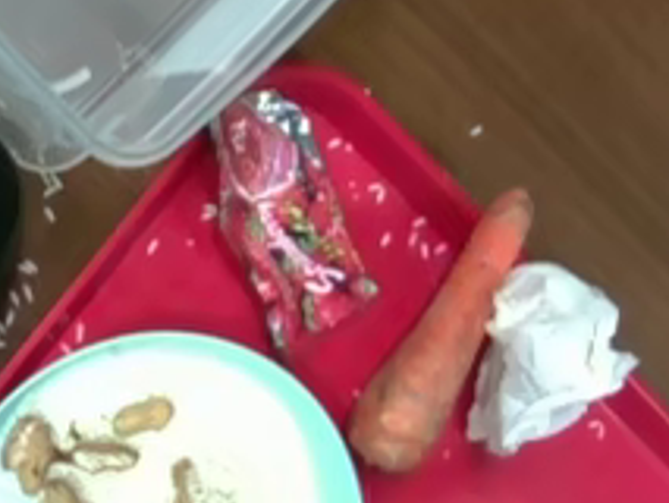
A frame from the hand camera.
Of point x=168, y=108 and point x=227, y=463, the one with the larger depth is point x=227, y=463.
Seen from the camera, point x=504, y=410 lies at a depth of 18.0 inches.
Between point x=570, y=177 and point x=124, y=234, the more distant from the lens is point x=570, y=177.
From where the picture was taken, point x=124, y=124 is about 13.3 inches away.
The image puts point x=353, y=416 at a depth of 17.4 inches.
